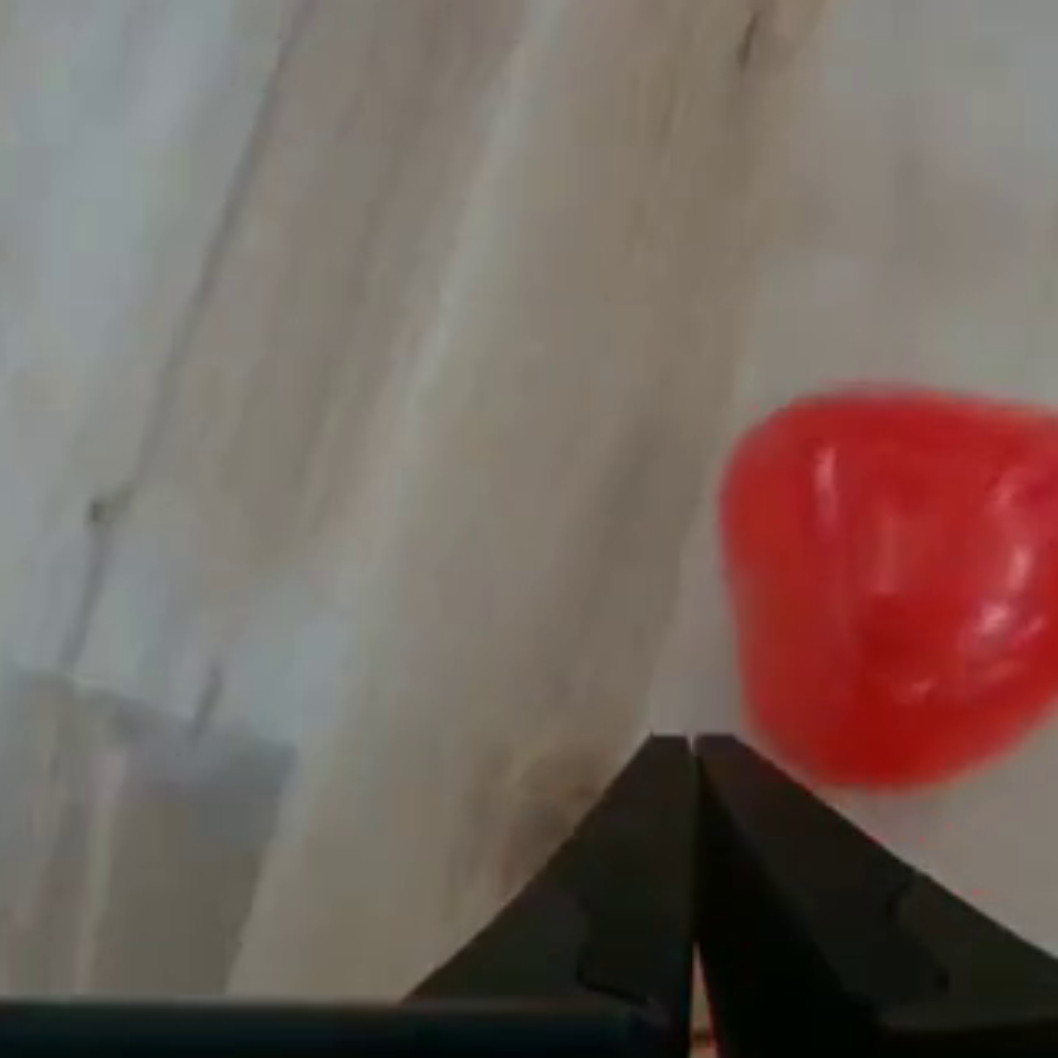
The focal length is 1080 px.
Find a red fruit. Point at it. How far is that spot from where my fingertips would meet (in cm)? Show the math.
Where the fingertips would meet: at (707, 782), depth: about 11.0 cm
Red fruit: at (936, 565), depth: about 13.0 cm
Forward = object depth - fingertip depth = 13.0 - 11.0 = 2.0 cm
Right of the fingertips: about 3.0 cm
Down from the fingertips: about -2.3 cm
Total distance = sqrt(forward^2 + right^2 + down^2) = sqrt(2.0^2 + 3.0^2 + (-2.3)^2) = 4.3 cm
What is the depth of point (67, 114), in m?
0.156
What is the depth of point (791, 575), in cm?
13.6
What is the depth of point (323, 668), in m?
0.147
